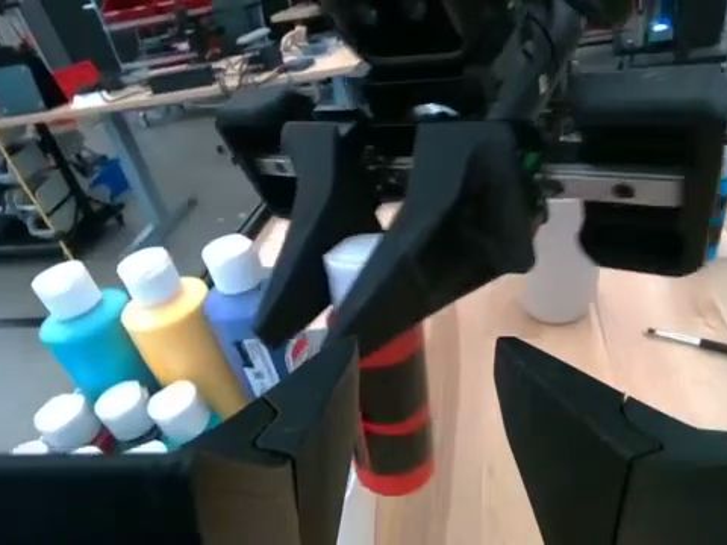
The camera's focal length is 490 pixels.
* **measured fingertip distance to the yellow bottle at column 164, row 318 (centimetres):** 20.3
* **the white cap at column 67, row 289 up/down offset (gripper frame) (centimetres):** 4.3 down
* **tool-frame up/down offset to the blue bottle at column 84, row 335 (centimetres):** 6.7 down
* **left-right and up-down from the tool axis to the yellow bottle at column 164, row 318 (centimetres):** 13.1 to the left / 5.7 down
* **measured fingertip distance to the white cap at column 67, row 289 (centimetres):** 24.4
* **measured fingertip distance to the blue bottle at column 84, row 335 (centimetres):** 24.0
